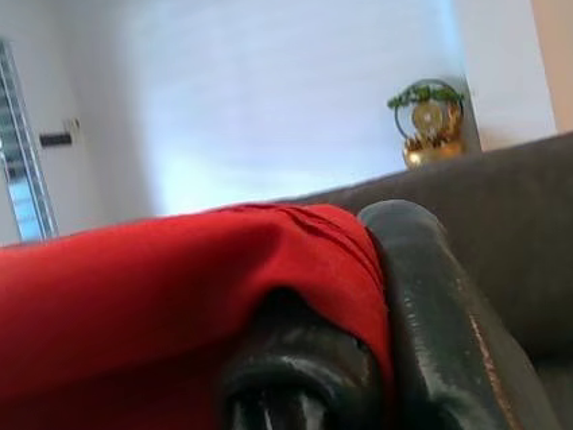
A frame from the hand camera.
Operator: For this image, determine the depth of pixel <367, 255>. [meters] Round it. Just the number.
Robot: 0.07
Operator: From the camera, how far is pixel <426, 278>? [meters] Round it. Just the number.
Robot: 0.06
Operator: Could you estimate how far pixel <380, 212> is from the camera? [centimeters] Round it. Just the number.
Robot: 8
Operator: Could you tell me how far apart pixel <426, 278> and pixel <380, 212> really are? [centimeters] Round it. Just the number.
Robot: 2
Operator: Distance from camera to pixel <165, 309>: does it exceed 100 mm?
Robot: No
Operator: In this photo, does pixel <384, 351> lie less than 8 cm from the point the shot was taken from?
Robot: Yes
